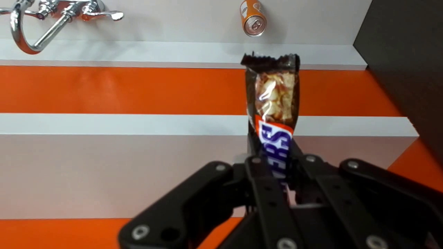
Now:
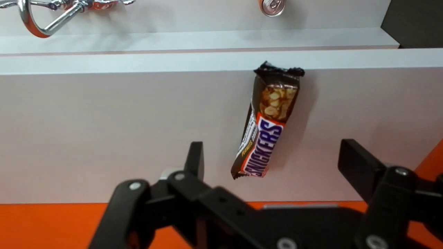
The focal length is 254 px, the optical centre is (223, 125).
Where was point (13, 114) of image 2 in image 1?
[25, 158]
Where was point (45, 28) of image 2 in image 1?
[35, 44]
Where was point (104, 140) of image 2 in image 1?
[103, 176]
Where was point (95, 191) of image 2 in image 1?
[91, 210]
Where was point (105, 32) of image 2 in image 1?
[92, 39]
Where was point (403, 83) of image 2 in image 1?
[343, 144]
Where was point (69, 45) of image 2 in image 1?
[57, 52]
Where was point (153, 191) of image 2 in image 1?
on the gripper
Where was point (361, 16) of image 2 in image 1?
[336, 35]
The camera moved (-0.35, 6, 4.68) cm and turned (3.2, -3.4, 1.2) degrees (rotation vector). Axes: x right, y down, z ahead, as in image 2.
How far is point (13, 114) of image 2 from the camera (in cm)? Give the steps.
Same point in image 1: (25, 158)
Lens distortion: small
With the camera's turn undone = (25, 158) rotated by (-3.2, 3.4, -1.2) degrees = (47, 175)
Disparity in y = 175 − 114 = 61 px
Pixels from centre = 175 − 125 = 50 px
Depth = (focal length × move down − pixels from centre × move ahead) ÷ disparity = (254 × 6 − 50 × 4.68) ÷ 61 = (1524 − 234) ÷ 61 = 1290 ÷ 61 = 21.1 cm
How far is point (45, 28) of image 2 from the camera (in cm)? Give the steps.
Same point in image 1: (35, 44)
Lens distortion: small
With the camera's turn undone = (35, 44) rotated by (-3.2, 3.4, -1.2) degrees = (59, 66)
Disparity in y = 66 − 28 = 38 px
Pixels from centre = 66 − 125 = -59 px
Depth = (focal length × move down − pixels from centre × move ahead) ÷ disparity = (254 × 6 − (-59) × 4.68) ÷ 38 = (1524 − (-276.12)) ÷ 38 = 1800.12 ÷ 38 = 47.4 cm
